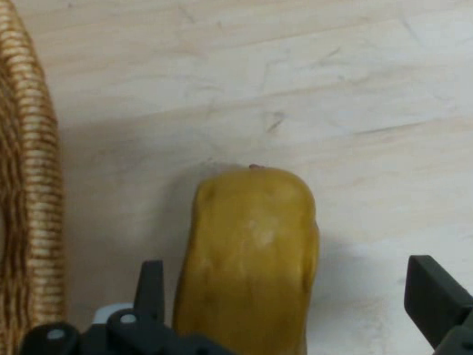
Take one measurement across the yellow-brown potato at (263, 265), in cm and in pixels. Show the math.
Physical span ≈ 4.9 cm
Opposite edges: (185, 256), (314, 272)
Span in the image = √((314 - 185)² + (272 - 256)²) = 130 px
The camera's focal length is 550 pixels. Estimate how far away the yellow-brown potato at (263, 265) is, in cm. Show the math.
Depth = focal length × physical span / span in the image = 550 × 4.9 / 130 = 20.7 cm
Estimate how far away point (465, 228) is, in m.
0.240
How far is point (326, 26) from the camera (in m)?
0.251
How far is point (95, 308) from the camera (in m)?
0.245
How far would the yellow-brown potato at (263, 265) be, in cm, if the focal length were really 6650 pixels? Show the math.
Depth = focal length × physical span / span in the image = 6650 × 4.9 / 130 = 250.7 cm
